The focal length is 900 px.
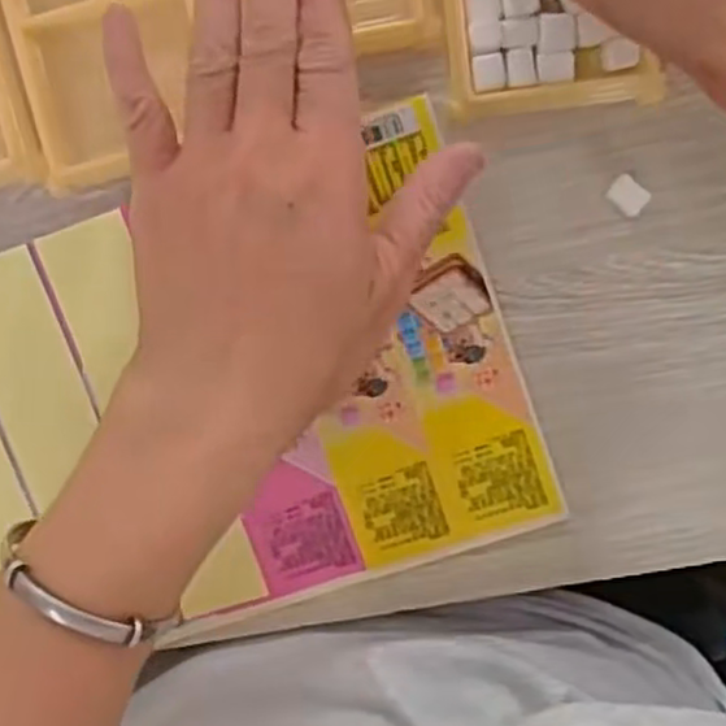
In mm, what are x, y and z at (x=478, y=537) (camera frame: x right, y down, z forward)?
(46, 69, 368)

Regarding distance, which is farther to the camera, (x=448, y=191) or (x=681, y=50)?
(x=448, y=191)

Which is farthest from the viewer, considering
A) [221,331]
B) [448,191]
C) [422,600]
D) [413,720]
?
[422,600]

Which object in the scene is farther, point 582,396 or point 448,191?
point 582,396

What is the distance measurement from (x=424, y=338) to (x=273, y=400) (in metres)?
0.105

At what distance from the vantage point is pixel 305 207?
10.28 inches

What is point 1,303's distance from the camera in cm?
34.6

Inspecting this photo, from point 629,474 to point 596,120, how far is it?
0.139m

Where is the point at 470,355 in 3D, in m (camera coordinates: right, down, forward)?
(0.042, -0.003, 0.355)

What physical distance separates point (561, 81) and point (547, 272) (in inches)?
2.80

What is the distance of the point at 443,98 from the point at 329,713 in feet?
0.763

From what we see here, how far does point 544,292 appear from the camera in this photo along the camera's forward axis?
0.353 meters

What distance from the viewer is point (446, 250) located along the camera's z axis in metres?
0.345

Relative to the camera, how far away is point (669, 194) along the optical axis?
1.134 feet

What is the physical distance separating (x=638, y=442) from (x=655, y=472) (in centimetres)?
1.4

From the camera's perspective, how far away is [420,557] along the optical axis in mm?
369

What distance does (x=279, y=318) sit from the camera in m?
0.260

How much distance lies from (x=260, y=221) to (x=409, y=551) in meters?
0.168

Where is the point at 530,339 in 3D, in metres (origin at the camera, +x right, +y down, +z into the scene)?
(0.065, -0.009, 0.356)

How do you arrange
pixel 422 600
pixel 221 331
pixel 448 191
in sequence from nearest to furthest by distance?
1. pixel 221 331
2. pixel 448 191
3. pixel 422 600

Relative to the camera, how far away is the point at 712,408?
0.362 m

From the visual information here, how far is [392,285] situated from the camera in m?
0.283
